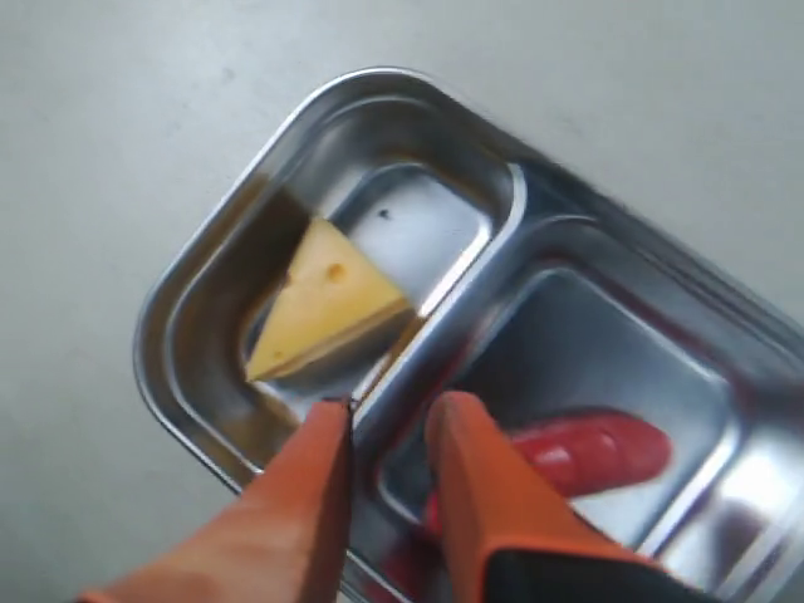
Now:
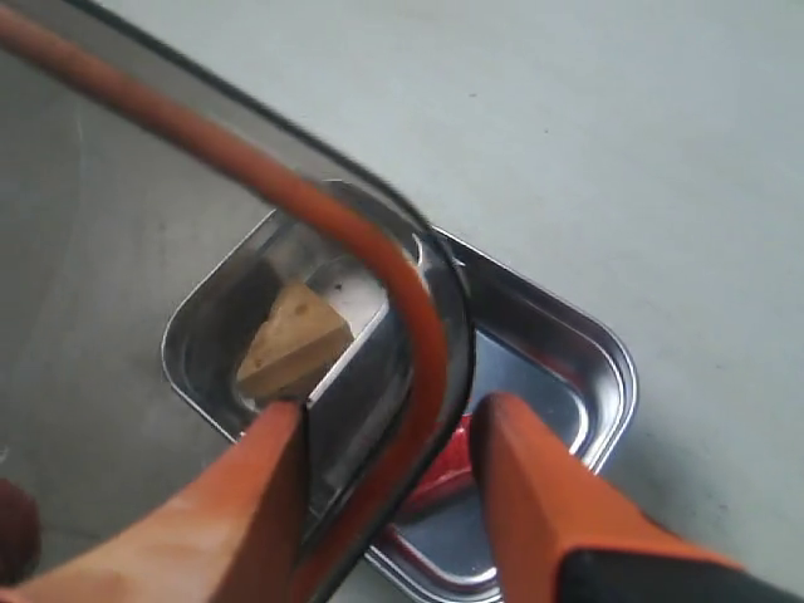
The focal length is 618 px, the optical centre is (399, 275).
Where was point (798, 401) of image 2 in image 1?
out of view
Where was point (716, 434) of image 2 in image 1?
out of view
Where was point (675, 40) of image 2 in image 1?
out of view
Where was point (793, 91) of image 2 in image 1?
out of view
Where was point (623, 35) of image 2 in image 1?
out of view
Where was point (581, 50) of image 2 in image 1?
out of view
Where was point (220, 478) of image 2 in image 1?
on the gripper
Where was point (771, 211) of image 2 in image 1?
out of view
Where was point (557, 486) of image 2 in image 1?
on the gripper
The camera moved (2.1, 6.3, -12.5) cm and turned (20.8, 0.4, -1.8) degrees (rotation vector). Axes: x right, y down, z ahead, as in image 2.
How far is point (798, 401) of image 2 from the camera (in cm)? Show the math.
Match in image 1: out of view, so can't triangulate
Depth by eye: about 33.1 cm
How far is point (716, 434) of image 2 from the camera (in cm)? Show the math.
Match in image 1: out of view, so can't triangulate
Depth by eye: about 32.8 cm
